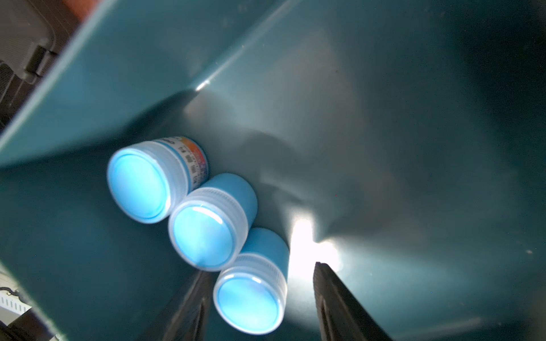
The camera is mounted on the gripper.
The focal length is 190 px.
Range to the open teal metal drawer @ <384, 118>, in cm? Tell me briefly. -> Its depth is about 9.0 cm.
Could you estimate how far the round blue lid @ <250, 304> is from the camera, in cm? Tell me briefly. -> About 9.1 cm.
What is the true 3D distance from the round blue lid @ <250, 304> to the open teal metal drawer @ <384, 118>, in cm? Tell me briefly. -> The distance is about 10.4 cm.
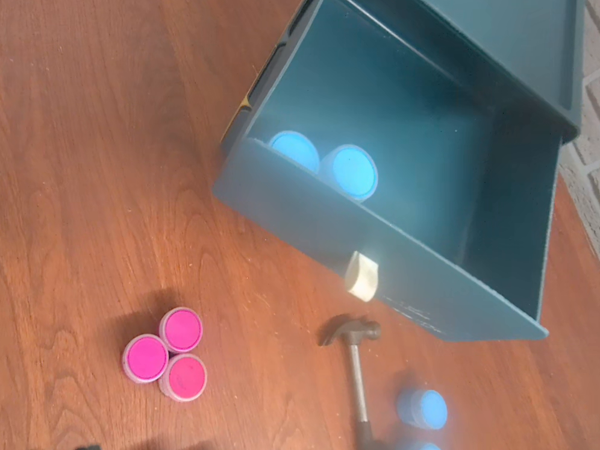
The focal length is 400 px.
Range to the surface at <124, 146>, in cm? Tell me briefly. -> Its depth is about 36.3 cm.
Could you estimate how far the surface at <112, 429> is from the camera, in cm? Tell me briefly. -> About 29.2 cm.
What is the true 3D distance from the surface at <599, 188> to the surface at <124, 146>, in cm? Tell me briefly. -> The distance is about 69.7 cm.
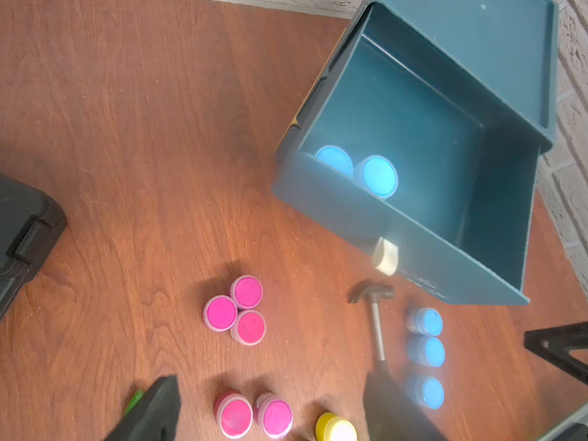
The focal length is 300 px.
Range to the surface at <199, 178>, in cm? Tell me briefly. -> Its depth is about 36.0 cm.
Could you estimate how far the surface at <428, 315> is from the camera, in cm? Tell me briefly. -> About 40.0 cm.
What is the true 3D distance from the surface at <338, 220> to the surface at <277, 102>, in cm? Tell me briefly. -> The distance is about 27.6 cm.
